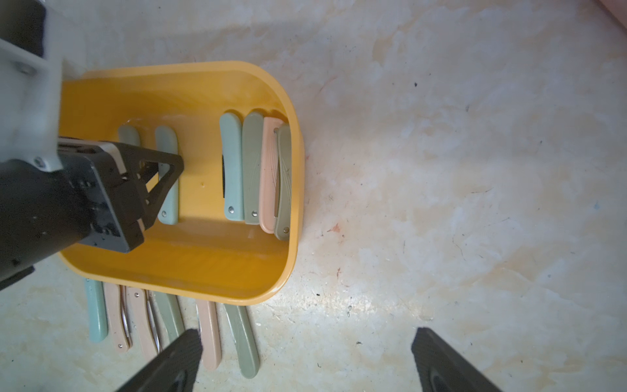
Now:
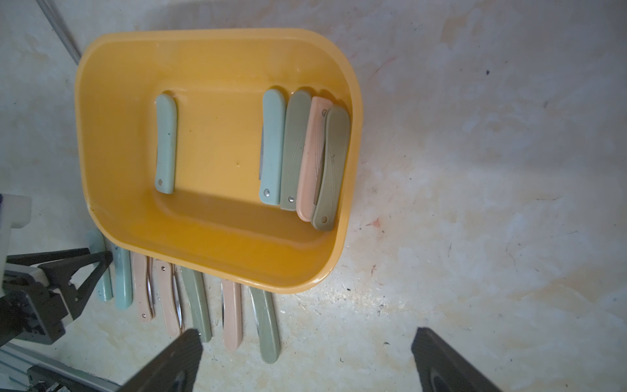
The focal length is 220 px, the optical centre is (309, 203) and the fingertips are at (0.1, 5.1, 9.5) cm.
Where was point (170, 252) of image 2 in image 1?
[143, 278]
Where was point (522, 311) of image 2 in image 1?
[475, 296]
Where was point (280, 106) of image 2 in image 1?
[236, 128]
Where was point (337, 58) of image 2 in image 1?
[271, 84]
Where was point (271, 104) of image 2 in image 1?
[228, 127]
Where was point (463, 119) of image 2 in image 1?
[400, 127]
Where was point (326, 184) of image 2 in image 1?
[283, 196]
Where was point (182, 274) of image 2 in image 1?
[156, 299]
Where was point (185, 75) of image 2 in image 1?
[146, 106]
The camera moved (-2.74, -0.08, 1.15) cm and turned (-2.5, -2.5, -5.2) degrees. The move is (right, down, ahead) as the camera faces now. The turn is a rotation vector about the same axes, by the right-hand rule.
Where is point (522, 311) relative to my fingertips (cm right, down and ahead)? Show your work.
Match in image 1: (475, 296)
Lens distortion: small
Without the rotation = (475, 296) rotated by (2.5, 2.5, 5.2) degrees = (478, 303)
Disparity in x = 478 - 522 = -44 px
Pixels from centre = 478 - 309 = 169 px
Depth = (focal length * move right - pixels from centre * move ahead) / disparity = (220 * (-2.74) - 169 * 1.15) / (-44) = (-602.8 - 194.35) / (-44) = -797.15 / (-44) = 18.1 cm
Right of the camera ~ 17.7 cm
Down from the camera ~ 8.3 cm
From the fingertips = (right, down, depth) - fingertips = (17.7, 8.3, 18.1) - (0.1, 5.1, 9.5) = (17.6, 3.2, 8.6) cm
Would closing now pinch that exact spot? no
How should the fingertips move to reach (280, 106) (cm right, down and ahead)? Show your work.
Match in image 1: (236, 128)
Lens distortion: small
Without the rotation = (236, 128) rotated by (2.5, 2.5, 5.2) degrees = (253, 112)
Disparity in x = 253 - 280 = -27 px
Pixels from centre = 253 - 309 = -56 px
Depth = (focal length * move right - pixels from centre * move ahead) / disparity = (220 * (-2.74) - (-56) * 1.15) / (-27) = (-602.8 - (-64.4)) / (-27) = -538.4 / (-27) = 19.9 cm
Right of the camera ~ -2.6 cm
Down from the camera ~ -8.2 cm
From the fingertips = (right, down, depth) - fingertips = (-2.6, -8.2, 19.9) - (0.1, 5.1, 9.5) = (-2.7, -13.3, 10.4) cm
Would closing now pinch that exact spot? no
